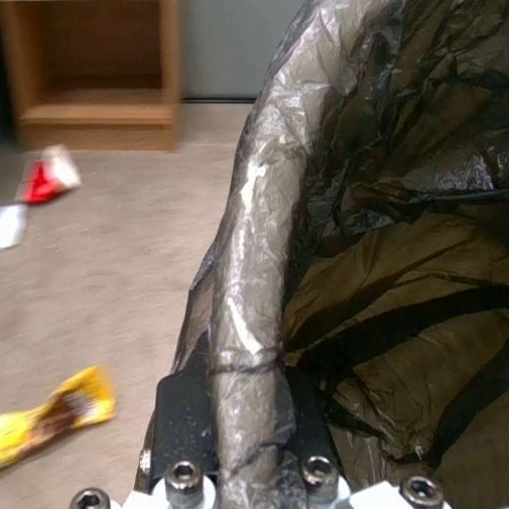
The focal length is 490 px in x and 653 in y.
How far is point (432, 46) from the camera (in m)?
0.149
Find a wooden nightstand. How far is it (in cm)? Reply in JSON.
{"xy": [89, 21], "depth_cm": 138.1}
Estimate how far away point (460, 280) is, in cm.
21.4
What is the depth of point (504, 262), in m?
0.210
